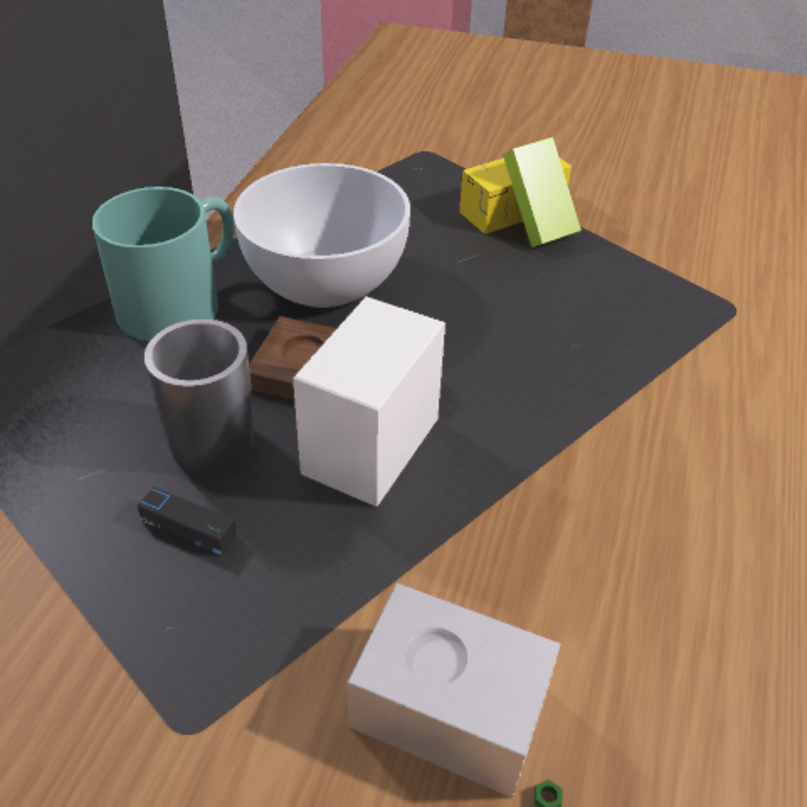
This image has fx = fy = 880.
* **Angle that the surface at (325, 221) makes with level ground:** 58 degrees
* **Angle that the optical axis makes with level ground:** 44 degrees
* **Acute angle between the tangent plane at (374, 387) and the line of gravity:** 90 degrees
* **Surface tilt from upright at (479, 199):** 0 degrees
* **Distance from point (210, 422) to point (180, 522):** 0.065 metres
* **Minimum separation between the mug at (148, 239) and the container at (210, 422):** 0.089 metres
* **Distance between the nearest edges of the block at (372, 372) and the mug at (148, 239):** 0.152 metres
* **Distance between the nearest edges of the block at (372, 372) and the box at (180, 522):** 0.063 metres
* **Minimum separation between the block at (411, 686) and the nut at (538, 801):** 0.009 metres
